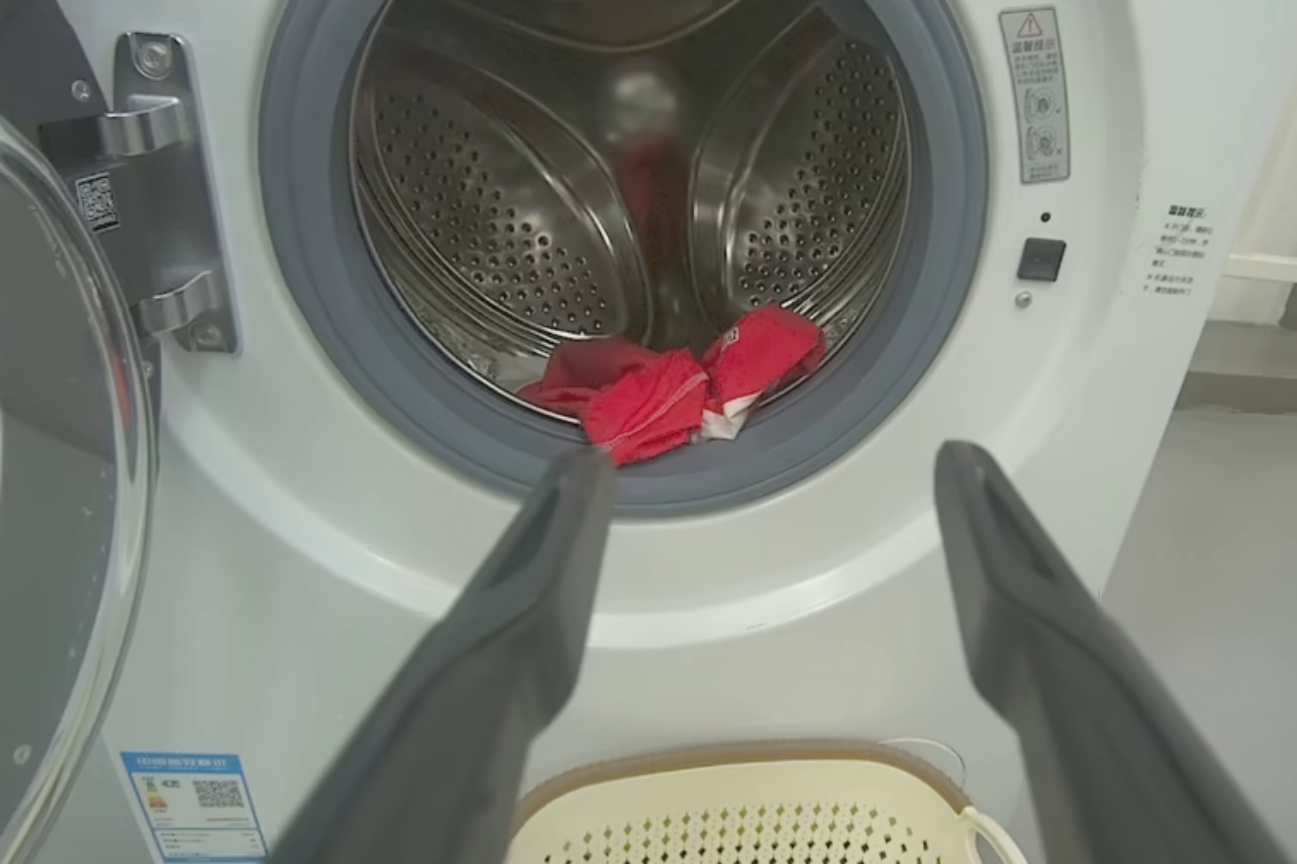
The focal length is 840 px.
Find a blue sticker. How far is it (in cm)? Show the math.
Position in the image: (189, 784)
Endpoints: (137, 809), (254, 809)
Size in pixels = 254 - 137 = 117 px
True size: about 7.0 cm
Distance = focal length * true size / size in pixels = 840 * 7.0 / 117 = 50.3 cm
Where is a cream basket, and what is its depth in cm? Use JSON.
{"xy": [751, 856], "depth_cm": 54.8}
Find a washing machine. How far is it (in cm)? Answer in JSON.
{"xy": [348, 64], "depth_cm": 34.3}
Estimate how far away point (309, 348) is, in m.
0.395
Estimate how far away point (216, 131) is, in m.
0.346
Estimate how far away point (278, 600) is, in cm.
43.2
